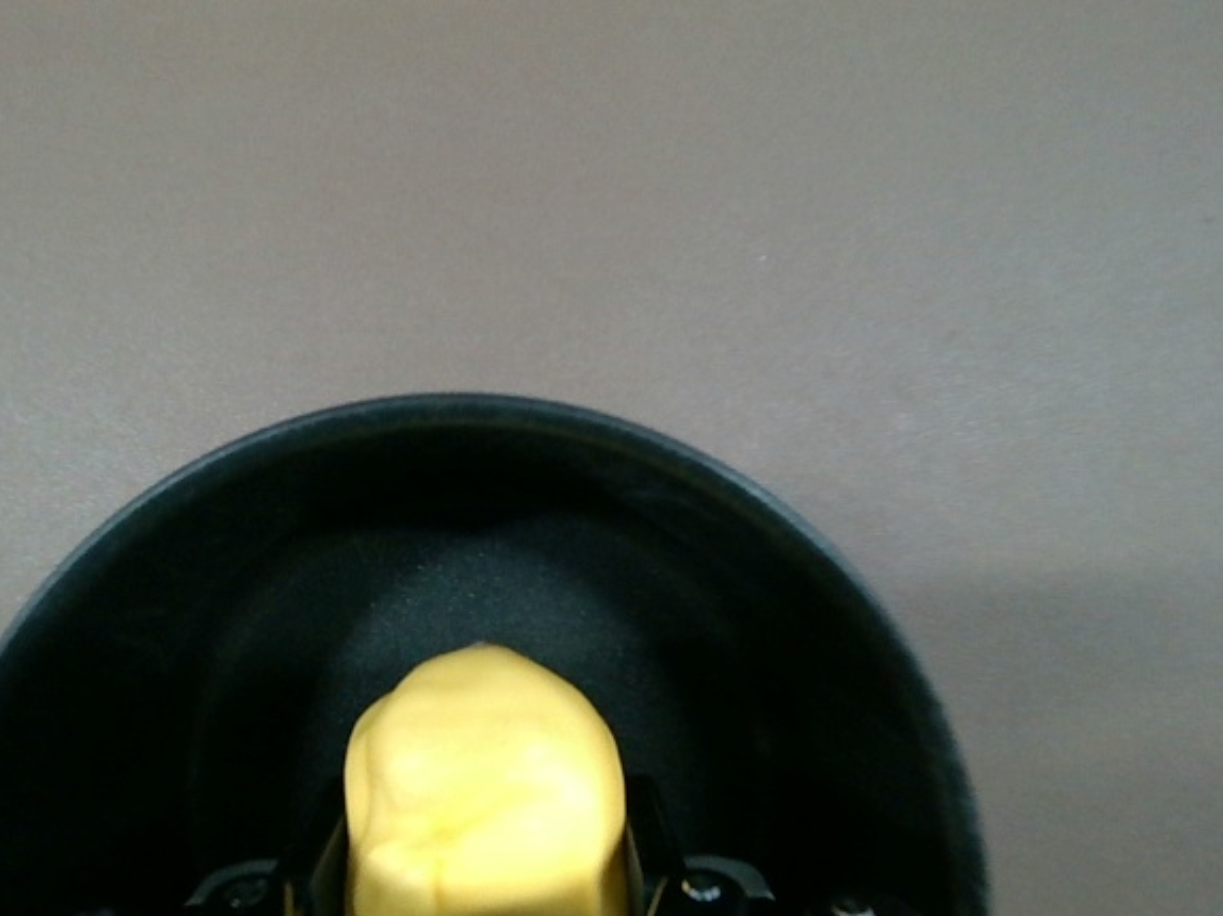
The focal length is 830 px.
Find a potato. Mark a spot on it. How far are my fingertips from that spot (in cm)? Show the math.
Where the fingertips would meet: pixel (491, 814), depth ≈ 16.4 cm
Potato: pixel (482, 855), depth ≈ 12.6 cm
Forward = object depth - fingertip depth = 12.6 - 16.4 = -3.8 cm
Right of the fingertips ≈ 0.1 cm
Down from the fingertips ≈ -0.7 cm
Total distance = √(forward² + right² + down²) = √((-3.8)² + 0.1² + (-0.7)²) = 3.9 cm
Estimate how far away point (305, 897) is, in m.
0.119
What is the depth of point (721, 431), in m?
0.221
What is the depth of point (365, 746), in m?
0.142
